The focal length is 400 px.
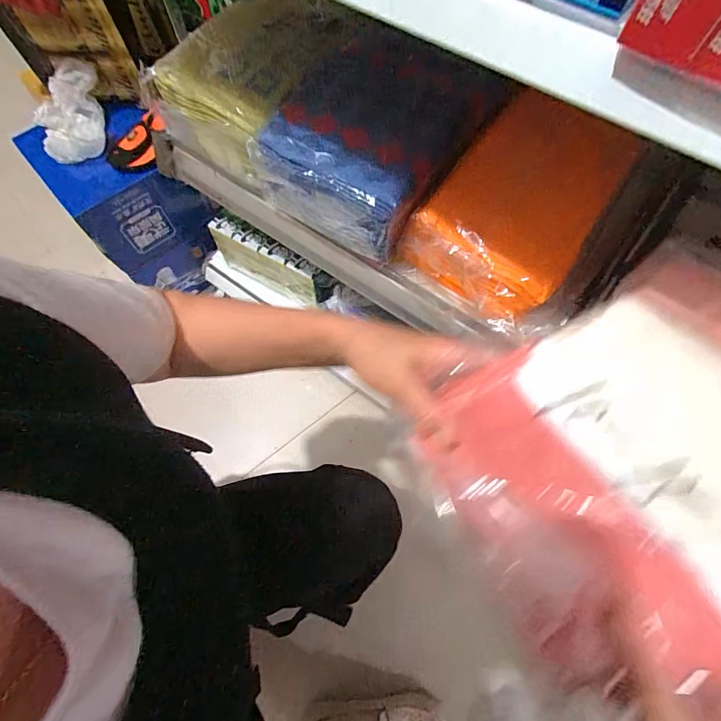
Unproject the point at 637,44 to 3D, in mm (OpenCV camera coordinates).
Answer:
(127, -145, 182)

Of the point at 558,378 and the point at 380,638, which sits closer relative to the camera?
the point at 558,378

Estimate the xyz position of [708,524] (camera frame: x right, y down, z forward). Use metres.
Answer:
(0.171, 0.080, 0.195)

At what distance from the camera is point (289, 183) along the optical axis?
0.425m

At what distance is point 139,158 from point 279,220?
33.1 centimetres

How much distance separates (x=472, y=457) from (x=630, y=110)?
211 mm

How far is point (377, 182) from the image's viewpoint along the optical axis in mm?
402

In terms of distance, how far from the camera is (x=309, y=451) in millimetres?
833

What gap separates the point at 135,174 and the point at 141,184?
0.052 feet

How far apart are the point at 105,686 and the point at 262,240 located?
0.621 meters

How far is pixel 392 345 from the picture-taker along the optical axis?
11.25 inches

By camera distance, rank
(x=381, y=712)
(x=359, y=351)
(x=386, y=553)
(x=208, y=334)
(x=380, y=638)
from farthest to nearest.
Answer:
(x=380, y=638), (x=381, y=712), (x=386, y=553), (x=208, y=334), (x=359, y=351)

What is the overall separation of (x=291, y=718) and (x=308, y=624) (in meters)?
0.135

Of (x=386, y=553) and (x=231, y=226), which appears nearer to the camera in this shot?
(x=386, y=553)

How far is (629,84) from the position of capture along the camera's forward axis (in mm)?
198

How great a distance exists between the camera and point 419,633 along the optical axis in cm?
70.6

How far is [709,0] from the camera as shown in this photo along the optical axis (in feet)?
0.520

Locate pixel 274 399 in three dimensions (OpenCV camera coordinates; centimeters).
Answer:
(-18.4, 8.4, 85.3)

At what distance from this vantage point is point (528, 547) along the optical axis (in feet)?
0.805

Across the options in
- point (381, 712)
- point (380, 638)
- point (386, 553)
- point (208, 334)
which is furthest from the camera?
point (380, 638)

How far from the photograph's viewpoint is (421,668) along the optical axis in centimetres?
67.5

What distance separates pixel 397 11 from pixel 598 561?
335 millimetres

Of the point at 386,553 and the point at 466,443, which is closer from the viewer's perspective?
the point at 466,443
